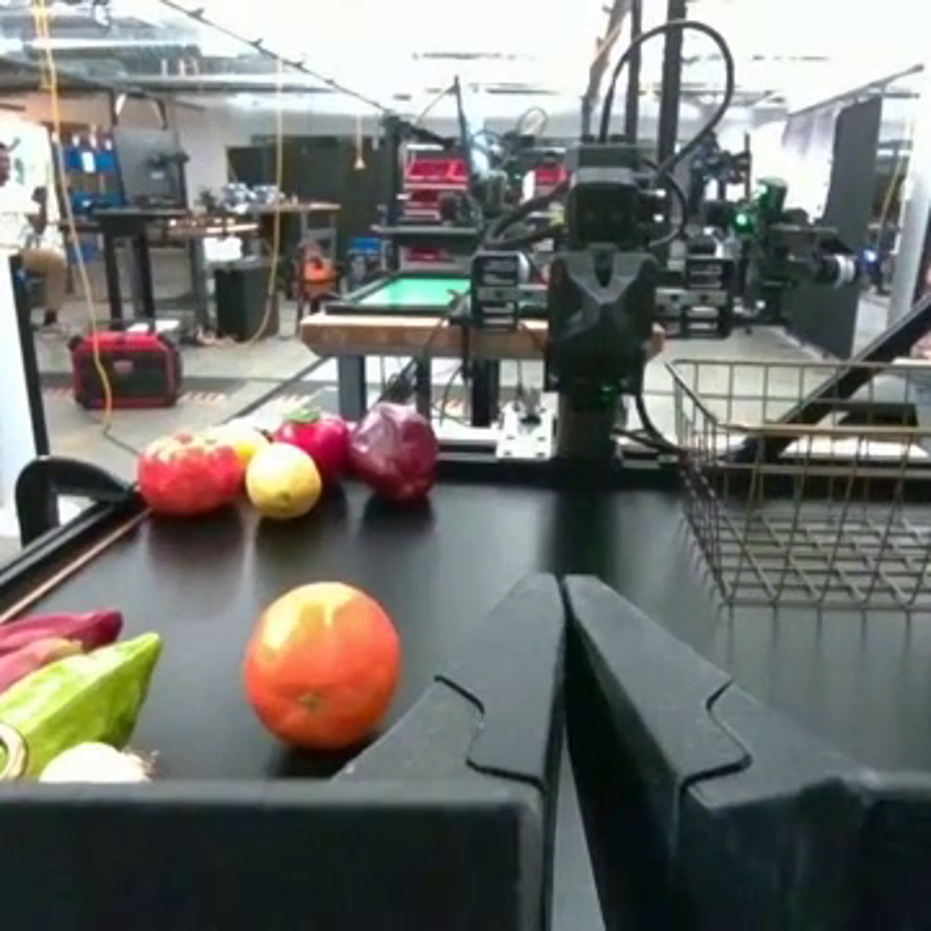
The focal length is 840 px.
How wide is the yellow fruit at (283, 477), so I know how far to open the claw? approx. 2.3 inches
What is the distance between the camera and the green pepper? approx. 13.6 inches
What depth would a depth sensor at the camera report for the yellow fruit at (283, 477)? approx. 25.6 inches
